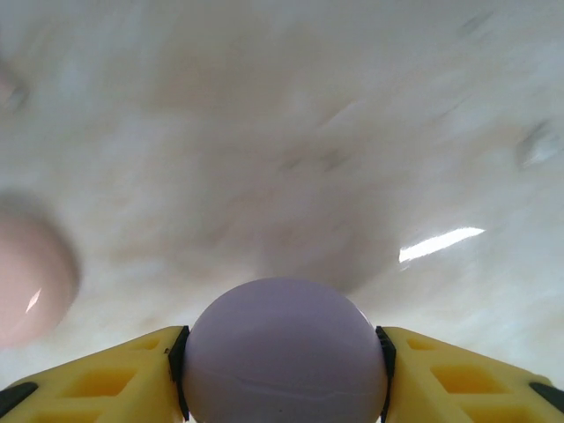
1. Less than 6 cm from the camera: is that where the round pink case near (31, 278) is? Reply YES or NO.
NO
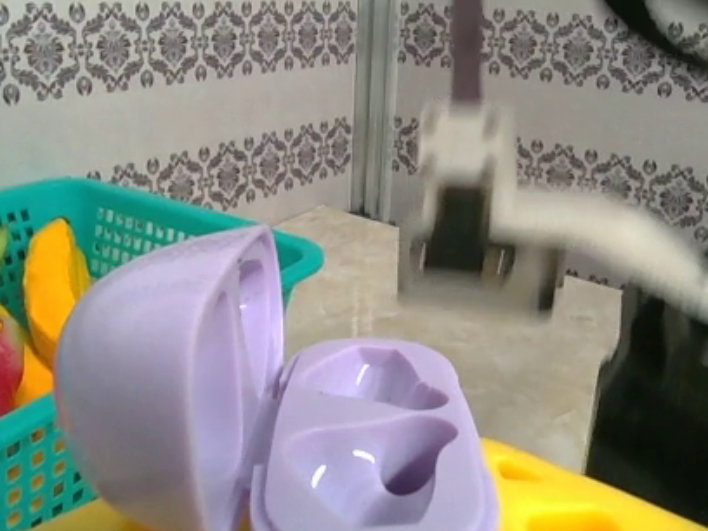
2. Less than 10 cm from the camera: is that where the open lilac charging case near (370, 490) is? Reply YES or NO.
YES
